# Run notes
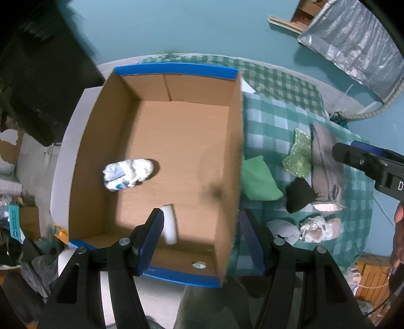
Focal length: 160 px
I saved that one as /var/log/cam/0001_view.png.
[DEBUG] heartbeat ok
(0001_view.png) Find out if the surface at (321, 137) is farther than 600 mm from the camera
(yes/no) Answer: no
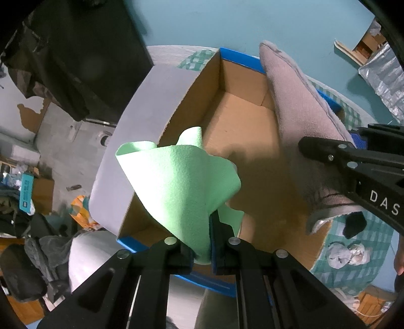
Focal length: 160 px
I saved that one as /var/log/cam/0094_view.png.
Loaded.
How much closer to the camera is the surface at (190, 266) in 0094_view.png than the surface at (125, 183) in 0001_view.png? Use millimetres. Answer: 174 mm
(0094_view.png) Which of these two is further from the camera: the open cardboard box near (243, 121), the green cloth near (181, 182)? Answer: the open cardboard box
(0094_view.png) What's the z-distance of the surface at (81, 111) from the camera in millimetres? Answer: 650 mm
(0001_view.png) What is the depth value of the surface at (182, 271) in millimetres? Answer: 170 mm
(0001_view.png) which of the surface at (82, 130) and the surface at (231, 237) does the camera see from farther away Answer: the surface at (82, 130)
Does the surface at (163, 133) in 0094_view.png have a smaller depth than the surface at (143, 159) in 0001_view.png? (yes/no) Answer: yes
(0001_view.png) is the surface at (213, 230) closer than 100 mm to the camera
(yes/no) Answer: no
